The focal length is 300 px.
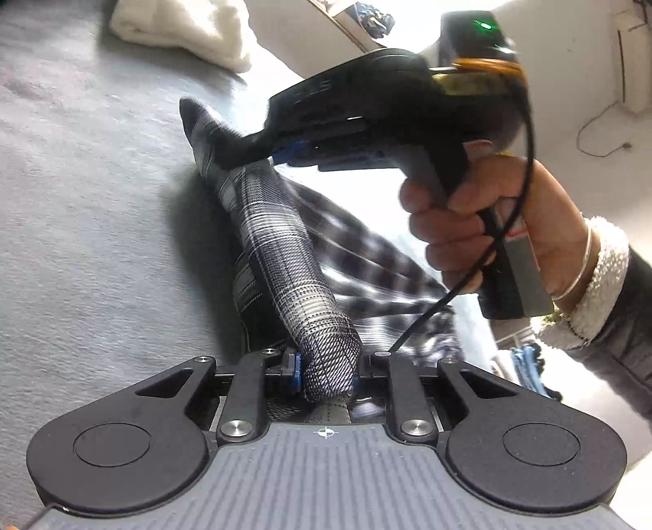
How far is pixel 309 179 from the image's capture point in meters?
0.38

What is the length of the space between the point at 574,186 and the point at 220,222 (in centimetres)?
223.0

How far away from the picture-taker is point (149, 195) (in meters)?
0.19

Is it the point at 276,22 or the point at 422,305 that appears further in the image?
the point at 276,22

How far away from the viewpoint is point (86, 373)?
10.7 centimetres

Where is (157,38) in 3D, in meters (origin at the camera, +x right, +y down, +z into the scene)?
(-0.210, -0.281, 0.246)

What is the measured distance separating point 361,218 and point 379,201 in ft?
0.41

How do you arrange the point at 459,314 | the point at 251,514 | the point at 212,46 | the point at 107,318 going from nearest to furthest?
the point at 251,514 → the point at 107,318 → the point at 212,46 → the point at 459,314

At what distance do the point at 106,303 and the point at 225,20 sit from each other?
38.5 centimetres

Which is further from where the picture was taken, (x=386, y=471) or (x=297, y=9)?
(x=297, y=9)

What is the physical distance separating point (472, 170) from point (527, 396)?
0.10m

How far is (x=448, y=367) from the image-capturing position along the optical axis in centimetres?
8.8

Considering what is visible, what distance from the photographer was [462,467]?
44 millimetres

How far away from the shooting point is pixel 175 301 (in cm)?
17.1

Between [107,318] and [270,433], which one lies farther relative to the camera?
[107,318]

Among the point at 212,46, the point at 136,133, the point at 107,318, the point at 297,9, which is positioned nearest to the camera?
the point at 107,318

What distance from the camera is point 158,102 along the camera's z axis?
0.749 feet

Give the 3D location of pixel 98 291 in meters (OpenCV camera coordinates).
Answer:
(-0.130, 0.014, 0.133)

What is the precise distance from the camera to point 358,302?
0.30 m

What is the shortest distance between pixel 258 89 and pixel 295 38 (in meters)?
0.90

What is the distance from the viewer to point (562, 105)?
4.392 feet

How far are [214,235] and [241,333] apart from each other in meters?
0.08

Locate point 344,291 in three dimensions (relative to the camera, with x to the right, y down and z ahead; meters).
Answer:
(0.016, 0.025, 0.302)
